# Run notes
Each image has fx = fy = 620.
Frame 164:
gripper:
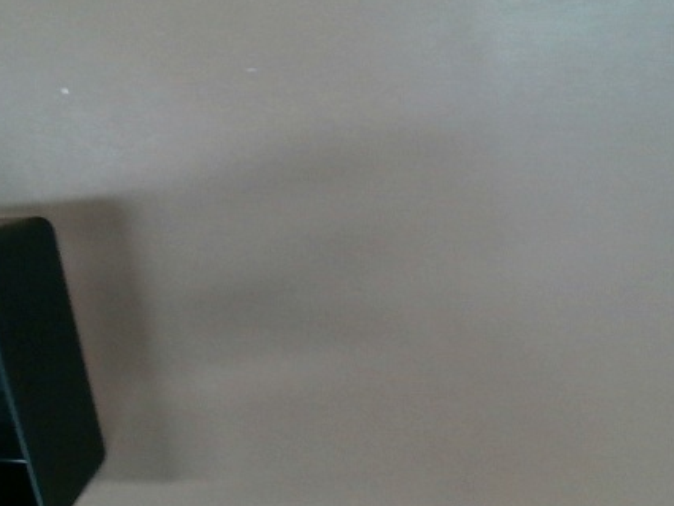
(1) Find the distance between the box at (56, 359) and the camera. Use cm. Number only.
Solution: 44.2
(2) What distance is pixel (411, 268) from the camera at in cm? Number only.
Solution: 43.8
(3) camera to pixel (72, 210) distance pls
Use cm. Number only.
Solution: 46.7
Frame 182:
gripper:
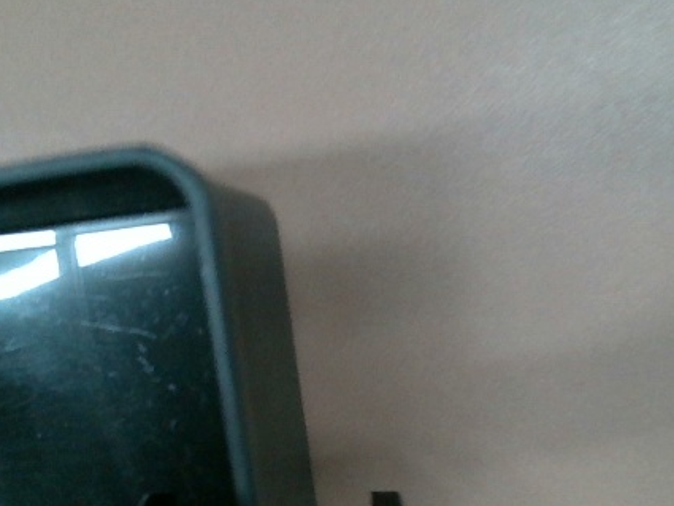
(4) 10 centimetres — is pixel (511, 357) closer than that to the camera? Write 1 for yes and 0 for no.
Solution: 0
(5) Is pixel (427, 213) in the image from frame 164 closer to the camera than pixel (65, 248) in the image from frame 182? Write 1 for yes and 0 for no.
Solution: 0
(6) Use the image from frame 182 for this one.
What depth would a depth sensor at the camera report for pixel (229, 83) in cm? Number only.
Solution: 21.4
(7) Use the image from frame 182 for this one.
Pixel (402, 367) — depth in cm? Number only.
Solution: 21.5
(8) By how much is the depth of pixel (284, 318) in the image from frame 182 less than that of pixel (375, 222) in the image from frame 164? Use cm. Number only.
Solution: 23.5
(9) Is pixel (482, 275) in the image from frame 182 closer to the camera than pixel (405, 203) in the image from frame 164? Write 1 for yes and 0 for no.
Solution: 1
